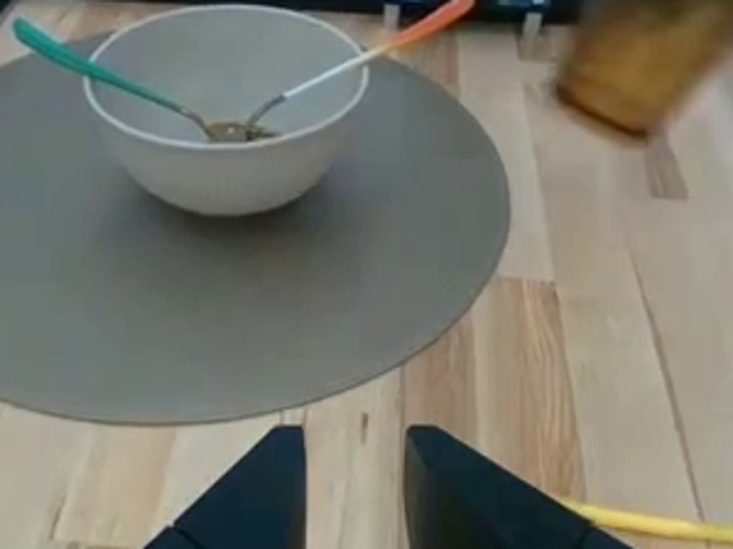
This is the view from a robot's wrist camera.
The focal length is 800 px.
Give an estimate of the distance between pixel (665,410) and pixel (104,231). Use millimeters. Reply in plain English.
A straight line from pixel (665,410) to pixel (104,231) would be 298mm long.
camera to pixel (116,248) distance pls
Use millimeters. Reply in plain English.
The distance between the camera and pixel (116,248) comes out to 419mm.
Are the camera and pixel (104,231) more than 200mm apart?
Yep
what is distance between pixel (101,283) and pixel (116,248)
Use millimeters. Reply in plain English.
Between pixel (101,283) and pixel (116,248), the distance is 27mm.
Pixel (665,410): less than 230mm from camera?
Nope
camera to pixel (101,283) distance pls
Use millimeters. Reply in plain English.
The depth of pixel (101,283) is 400mm.
